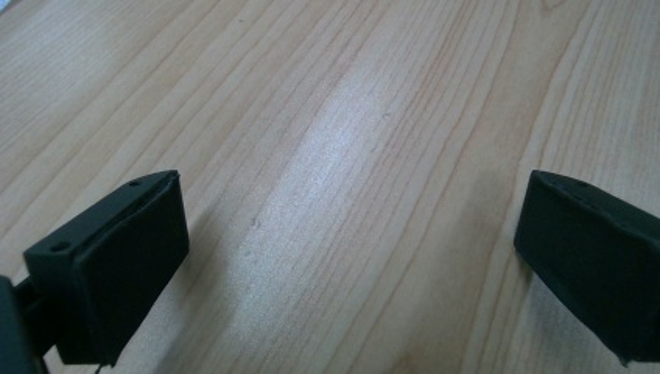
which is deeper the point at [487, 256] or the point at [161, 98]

point at [161, 98]

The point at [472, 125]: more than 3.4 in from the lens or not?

yes

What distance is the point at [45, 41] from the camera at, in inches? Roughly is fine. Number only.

5

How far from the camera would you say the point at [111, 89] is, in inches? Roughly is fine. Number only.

5

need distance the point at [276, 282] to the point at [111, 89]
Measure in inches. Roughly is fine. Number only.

4

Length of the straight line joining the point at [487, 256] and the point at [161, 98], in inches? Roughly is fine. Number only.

5

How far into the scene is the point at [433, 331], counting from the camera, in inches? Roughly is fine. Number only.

4

